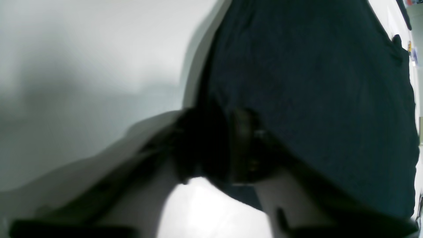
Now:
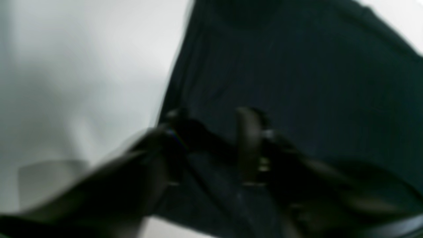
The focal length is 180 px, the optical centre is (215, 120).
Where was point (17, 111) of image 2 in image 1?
out of view
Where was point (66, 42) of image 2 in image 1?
out of view
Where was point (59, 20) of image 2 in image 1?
out of view
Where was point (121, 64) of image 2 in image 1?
out of view
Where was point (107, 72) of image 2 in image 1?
out of view
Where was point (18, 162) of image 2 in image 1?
out of view
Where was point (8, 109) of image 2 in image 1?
out of view
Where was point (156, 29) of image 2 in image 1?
out of view
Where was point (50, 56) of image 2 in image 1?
out of view
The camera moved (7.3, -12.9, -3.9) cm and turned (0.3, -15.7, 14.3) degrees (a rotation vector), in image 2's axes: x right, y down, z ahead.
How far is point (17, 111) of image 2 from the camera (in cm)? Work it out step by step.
Same point in image 1: out of view, so can't triangulate
Depth ≈ 14.4 cm
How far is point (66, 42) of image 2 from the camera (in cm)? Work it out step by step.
Same point in image 1: out of view, so can't triangulate
Depth ≈ 15.9 cm
